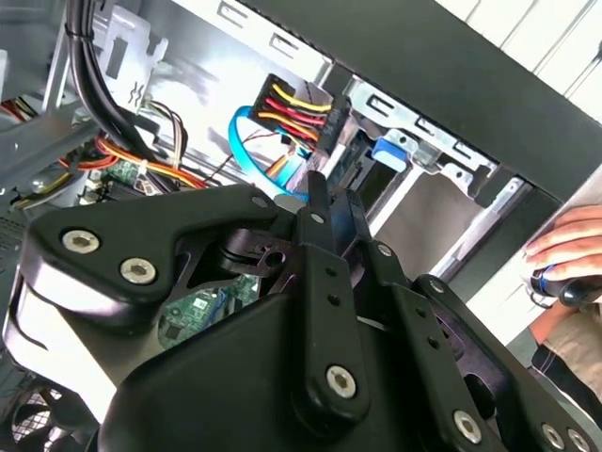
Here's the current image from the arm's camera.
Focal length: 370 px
If you stretched a string from the point at [510, 176] straight to the point at [395, 24], how long would it be (cm)? Answer in a sentence.
Answer:
They're about 9.1 cm apart.
Estimate depth: the point at [283, 117]. I need it in cm. Tell me briefly.
Answer:
Around 16.8 cm.
Which sits closer to the camera, the point at [447, 201] or the point at [510, 176], in this frame? Answer in a sentence.
Answer:
The point at [510, 176] is closest.
What's the straight distance from the point at [447, 363] over to the point at [79, 179] (cm)? Tell me briefly.
Answer:
Close to 34.3 cm.
From the camera, how far is the point at [460, 263] (cm)? Tell me briefly.
Answer:
Looks like 19.9 cm.
